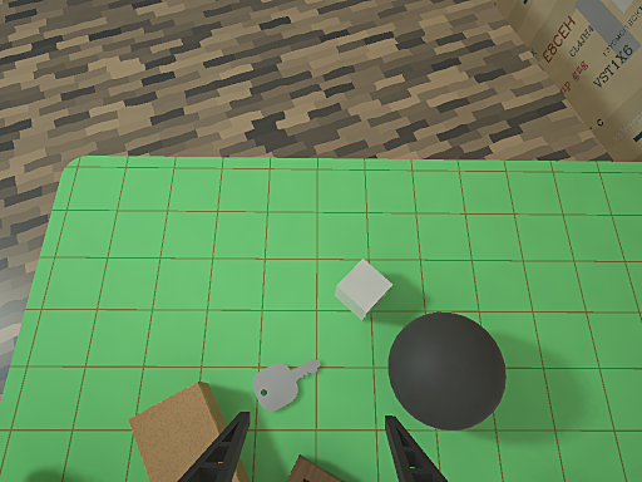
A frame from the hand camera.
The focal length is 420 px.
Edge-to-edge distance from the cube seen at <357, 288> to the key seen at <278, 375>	4 cm
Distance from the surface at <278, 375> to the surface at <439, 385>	11 cm
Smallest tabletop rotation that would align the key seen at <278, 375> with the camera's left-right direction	27 degrees
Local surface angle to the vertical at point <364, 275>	90 degrees
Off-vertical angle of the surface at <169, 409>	90 degrees
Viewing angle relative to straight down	22 degrees
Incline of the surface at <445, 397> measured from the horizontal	35 degrees
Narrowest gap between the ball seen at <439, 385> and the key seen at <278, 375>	5 cm
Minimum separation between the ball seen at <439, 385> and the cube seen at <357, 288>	2 cm
